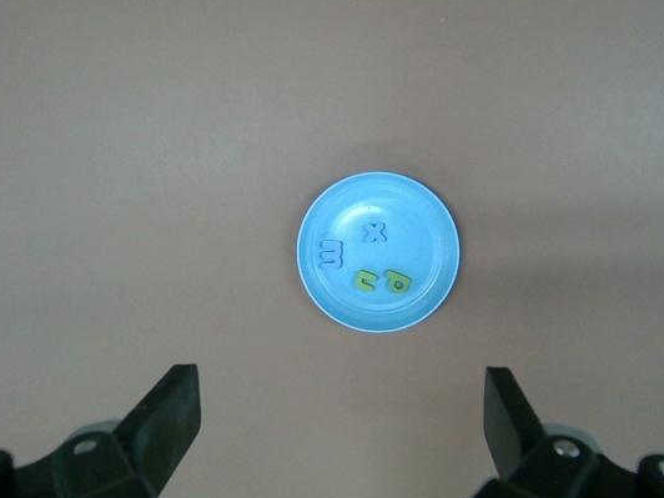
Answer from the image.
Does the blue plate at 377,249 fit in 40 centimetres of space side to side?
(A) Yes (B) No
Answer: (A) Yes
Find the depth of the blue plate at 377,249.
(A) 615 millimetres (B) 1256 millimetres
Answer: (A) 615 millimetres
